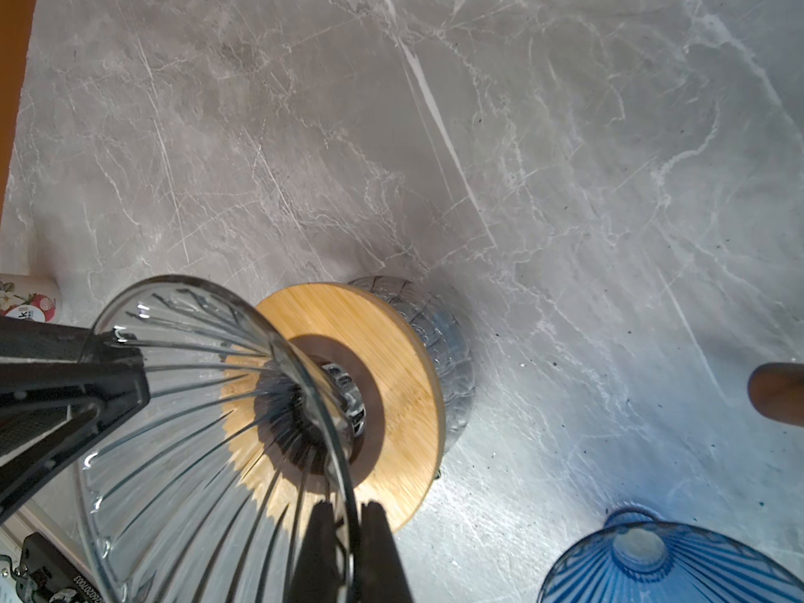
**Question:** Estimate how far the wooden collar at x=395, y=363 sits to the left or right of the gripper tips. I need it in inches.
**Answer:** right: 0.6 in

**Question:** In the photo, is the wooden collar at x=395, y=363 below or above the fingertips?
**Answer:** above

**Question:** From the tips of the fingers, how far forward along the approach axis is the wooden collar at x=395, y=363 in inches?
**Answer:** 2.5 in

